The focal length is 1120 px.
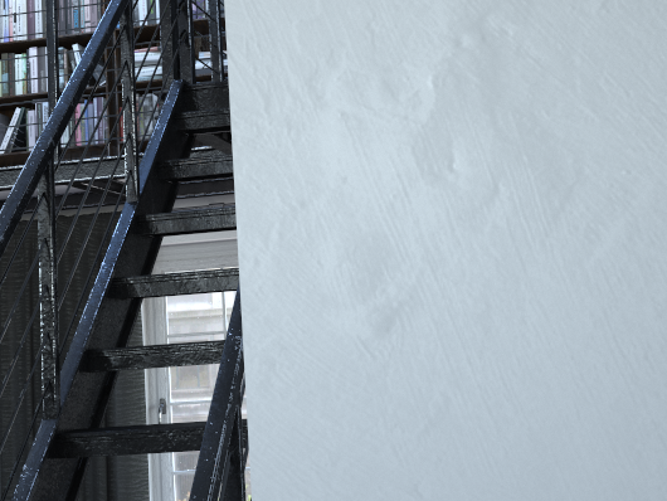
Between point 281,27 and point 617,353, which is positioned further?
point 281,27

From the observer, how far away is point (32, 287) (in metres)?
5.79

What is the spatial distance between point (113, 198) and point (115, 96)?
53 centimetres

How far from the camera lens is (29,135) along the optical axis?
5.66m

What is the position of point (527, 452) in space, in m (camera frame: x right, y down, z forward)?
(0.15, 0.15, 0.87)

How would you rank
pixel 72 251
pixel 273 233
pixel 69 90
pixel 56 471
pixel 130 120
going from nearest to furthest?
pixel 273 233, pixel 56 471, pixel 69 90, pixel 130 120, pixel 72 251

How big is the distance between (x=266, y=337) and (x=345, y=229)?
0.35ft

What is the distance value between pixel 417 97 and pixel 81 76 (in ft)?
6.53

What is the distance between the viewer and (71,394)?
8.51 ft

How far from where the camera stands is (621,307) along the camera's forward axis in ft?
2.81

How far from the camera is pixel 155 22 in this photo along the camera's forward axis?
5.57 m

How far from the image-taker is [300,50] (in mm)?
916

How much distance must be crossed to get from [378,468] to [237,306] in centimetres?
112

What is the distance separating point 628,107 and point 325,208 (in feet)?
0.83

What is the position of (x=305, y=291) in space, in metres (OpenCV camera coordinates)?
(-0.02, 0.03, 0.90)

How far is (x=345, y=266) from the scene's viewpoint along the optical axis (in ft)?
2.95

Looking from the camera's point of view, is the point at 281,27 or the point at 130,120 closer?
the point at 281,27

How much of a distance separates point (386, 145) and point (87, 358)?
6.35ft

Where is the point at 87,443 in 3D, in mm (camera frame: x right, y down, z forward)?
(-537, 418, 2501)

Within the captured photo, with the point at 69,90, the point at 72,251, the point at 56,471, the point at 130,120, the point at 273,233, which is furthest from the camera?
the point at 72,251

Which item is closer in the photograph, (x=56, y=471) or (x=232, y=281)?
(x=56, y=471)

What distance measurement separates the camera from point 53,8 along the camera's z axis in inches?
195

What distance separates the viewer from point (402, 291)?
2.92ft
